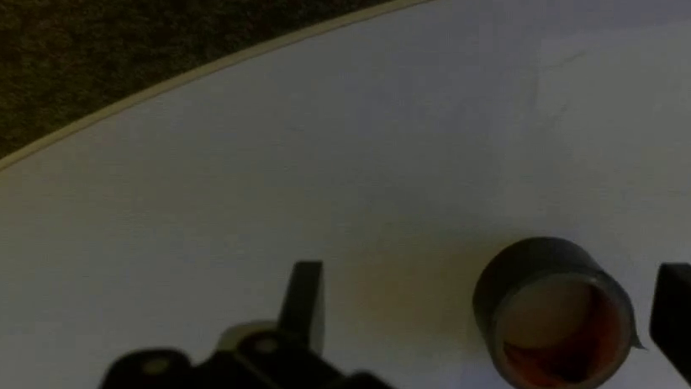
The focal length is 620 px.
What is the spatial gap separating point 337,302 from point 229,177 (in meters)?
0.06

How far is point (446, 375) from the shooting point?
0.23 meters

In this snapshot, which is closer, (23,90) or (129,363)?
(129,363)

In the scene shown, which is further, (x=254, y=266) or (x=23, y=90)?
(x=23, y=90)

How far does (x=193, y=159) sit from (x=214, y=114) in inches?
0.66

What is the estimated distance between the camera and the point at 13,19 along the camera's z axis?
36.56 inches

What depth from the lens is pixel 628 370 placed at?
22.6 cm

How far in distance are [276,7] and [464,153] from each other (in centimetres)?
77.8

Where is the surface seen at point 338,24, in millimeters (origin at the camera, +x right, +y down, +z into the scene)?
(-2, -53, 195)

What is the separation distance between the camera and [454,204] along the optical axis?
0.21m

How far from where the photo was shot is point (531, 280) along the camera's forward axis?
0.19 meters

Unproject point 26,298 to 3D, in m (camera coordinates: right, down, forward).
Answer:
(-0.110, 0.036, 0.218)

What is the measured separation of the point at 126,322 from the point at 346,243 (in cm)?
8.3

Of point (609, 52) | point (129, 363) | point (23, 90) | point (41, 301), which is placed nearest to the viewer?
point (129, 363)

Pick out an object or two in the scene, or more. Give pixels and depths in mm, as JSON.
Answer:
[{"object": "black tape roll", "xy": [530, 261], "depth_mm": 201}]

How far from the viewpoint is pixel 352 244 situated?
21.3 cm

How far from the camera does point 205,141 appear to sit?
204 millimetres

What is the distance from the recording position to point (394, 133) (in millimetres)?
203
